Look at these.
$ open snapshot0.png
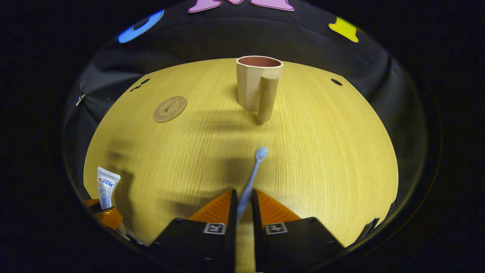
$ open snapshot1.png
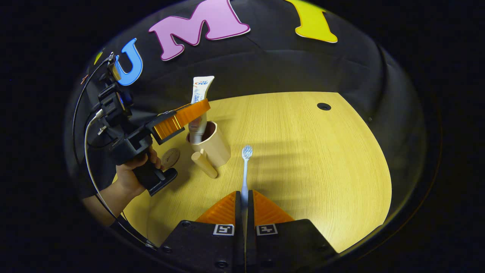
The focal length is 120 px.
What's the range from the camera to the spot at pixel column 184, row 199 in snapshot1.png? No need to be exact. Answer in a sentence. The camera sees the spot at pixel column 184, row 199 in snapshot1.png at a depth of 24 centimeters.
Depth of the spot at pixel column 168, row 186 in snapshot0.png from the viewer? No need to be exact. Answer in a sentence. From the lens, the spot at pixel column 168, row 186 in snapshot0.png is about 15 centimeters away.
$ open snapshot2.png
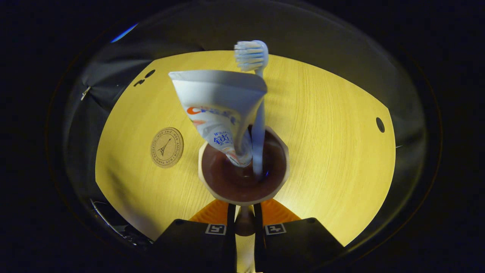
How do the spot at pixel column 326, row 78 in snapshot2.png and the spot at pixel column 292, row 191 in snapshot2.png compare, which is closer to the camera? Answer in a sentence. Looking at the spot at pixel column 326, row 78 in snapshot2.png and the spot at pixel column 292, row 191 in snapshot2.png, the camera sits closer to the spot at pixel column 292, row 191 in snapshot2.png.
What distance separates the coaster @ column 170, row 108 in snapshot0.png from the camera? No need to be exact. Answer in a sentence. The range from the camera to the coaster @ column 170, row 108 in snapshot0.png is 24 centimeters.
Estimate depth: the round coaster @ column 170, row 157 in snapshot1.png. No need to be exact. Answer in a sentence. The round coaster @ column 170, row 157 in snapshot1.png has a depth from the camera of 36 centimeters.
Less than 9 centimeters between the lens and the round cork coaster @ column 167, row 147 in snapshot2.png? No
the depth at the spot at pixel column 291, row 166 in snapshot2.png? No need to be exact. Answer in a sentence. The camera sees the spot at pixel column 291, row 166 in snapshot2.png at a depth of 19 centimeters.
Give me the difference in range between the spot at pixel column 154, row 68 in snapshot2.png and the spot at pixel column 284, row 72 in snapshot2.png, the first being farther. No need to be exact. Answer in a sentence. The distance from the camera to the spot at pixel column 154, row 68 in snapshot2.png minus the distance to the spot at pixel column 284, row 72 in snapshot2.png comes out to 7 centimeters.
